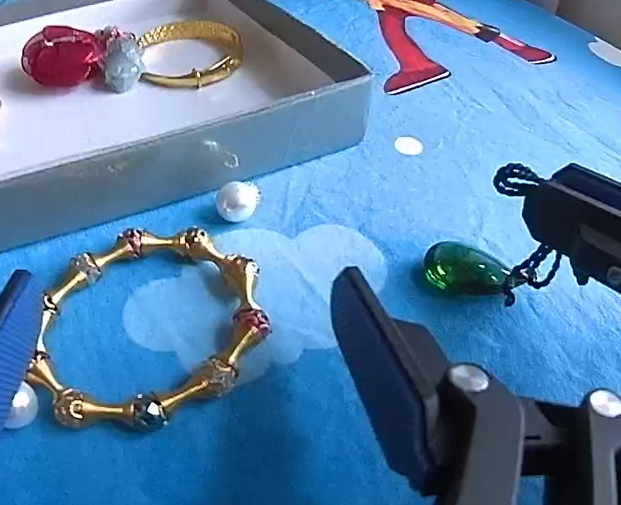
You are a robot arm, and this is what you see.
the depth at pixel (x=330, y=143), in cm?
About 20.0 cm from the camera.
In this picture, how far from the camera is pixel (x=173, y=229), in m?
Approximately 0.169 m.
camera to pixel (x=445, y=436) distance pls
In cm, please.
Roughly 7.9 cm from the viewpoint.
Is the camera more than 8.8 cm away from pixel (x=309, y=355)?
yes
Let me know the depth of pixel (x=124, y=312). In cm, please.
It's about 14.4 cm away.
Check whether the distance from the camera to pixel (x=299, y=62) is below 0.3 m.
yes
